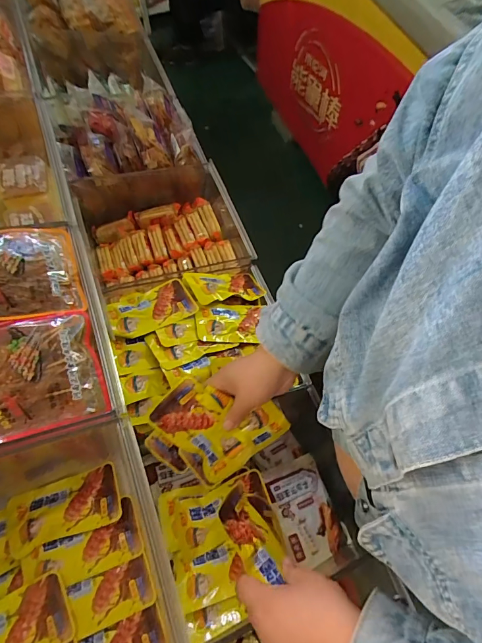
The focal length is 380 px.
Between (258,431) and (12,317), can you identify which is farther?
(258,431)

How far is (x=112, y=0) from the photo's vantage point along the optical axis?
1.068 m

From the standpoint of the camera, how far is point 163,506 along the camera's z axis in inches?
20.49

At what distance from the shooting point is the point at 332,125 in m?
1.569

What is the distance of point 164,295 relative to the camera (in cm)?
61.2

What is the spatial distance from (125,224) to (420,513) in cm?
75.1

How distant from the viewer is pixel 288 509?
0.558 meters

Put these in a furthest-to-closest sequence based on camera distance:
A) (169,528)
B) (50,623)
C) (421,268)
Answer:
1. (169,528)
2. (50,623)
3. (421,268)

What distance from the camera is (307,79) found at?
5.565 ft

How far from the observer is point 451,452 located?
0.205m

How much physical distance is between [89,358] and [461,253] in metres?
0.338

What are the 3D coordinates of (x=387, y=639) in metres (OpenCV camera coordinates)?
(0.113, 0.244, 0.291)

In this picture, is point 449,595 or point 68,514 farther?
point 68,514

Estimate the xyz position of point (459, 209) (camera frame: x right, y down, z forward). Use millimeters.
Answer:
(119, -61, 207)

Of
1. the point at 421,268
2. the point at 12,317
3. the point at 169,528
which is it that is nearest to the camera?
the point at 421,268

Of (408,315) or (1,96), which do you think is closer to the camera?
(408,315)

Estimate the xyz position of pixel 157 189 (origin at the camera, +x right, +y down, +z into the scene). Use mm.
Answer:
(-181, -285, 817)

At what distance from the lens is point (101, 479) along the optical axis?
497 millimetres

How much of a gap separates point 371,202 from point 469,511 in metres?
0.270

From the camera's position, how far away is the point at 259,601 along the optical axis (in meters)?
0.343

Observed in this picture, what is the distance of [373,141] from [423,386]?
1377 millimetres

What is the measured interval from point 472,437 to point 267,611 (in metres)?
0.255

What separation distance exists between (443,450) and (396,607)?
0.673ft
